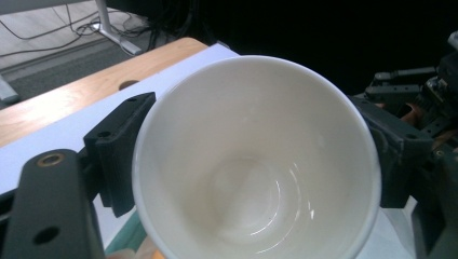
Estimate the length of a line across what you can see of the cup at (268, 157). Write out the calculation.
Real size: about 8.0 cm
Edges: (134, 157), (377, 157)
Size in the image = 377 - 134 = 243 px
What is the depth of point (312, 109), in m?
0.094
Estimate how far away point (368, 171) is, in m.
0.077
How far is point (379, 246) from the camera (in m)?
0.297
